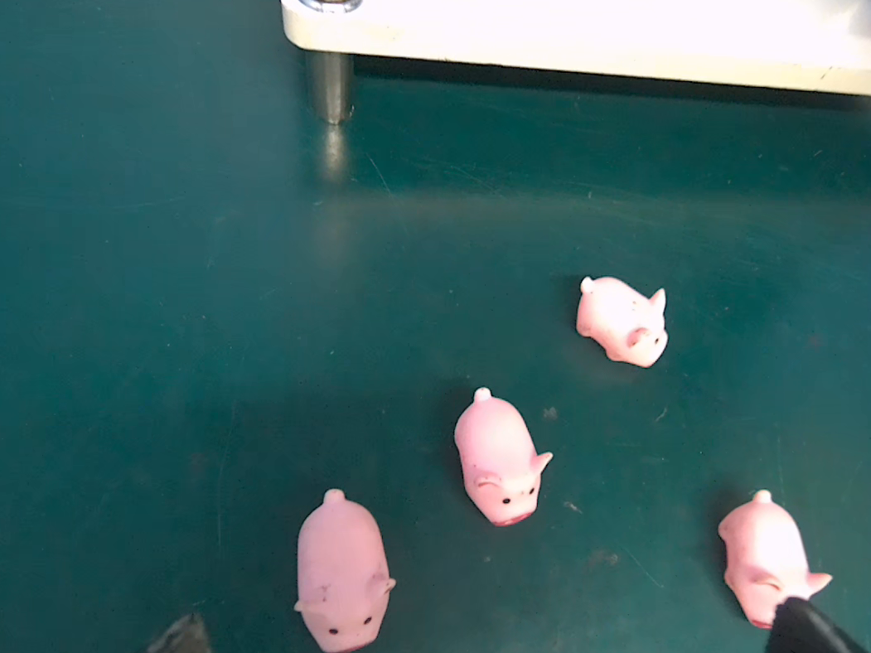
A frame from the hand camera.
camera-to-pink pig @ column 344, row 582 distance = 187 millimetres
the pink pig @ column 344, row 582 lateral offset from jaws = left: 46 millimetres
